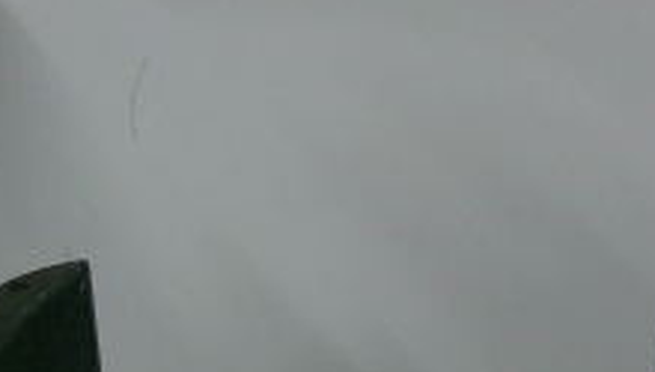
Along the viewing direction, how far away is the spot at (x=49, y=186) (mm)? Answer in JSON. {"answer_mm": 166}
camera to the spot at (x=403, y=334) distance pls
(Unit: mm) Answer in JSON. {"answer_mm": 148}
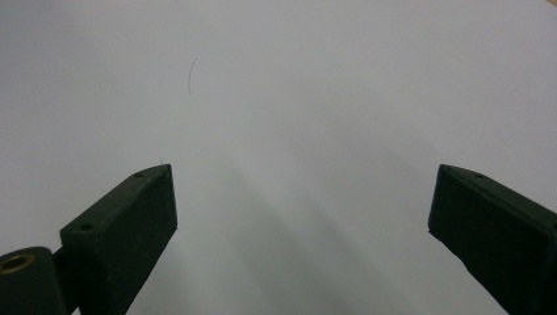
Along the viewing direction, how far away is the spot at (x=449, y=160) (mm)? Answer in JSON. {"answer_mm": 167}
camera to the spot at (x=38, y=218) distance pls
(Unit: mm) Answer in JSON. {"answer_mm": 124}
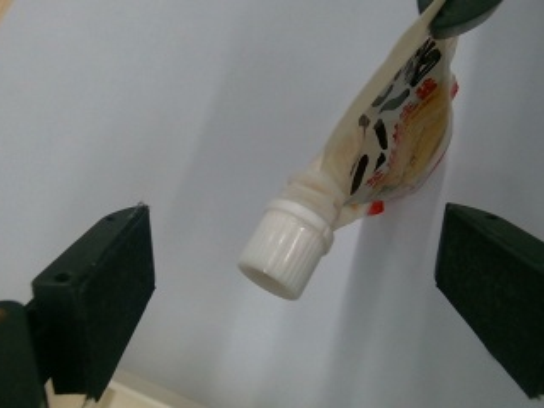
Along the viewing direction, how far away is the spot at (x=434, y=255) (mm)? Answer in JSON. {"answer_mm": 217}
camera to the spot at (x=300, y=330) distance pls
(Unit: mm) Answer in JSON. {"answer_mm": 213}
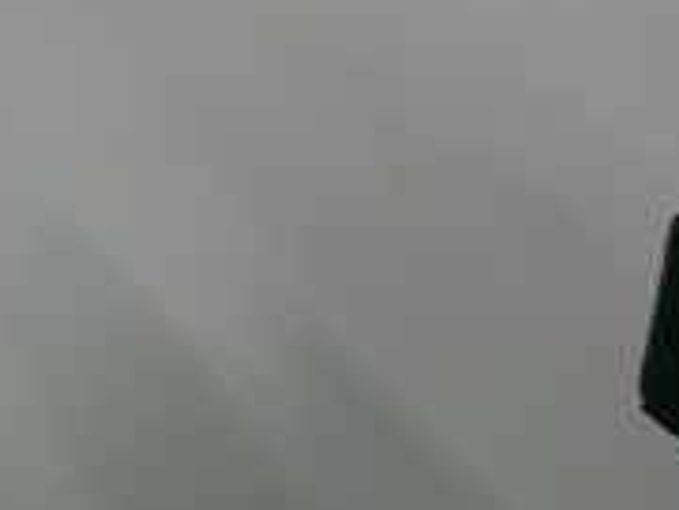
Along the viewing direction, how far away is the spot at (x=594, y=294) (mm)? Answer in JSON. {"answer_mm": 162}
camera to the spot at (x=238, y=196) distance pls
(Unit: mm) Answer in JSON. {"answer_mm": 150}
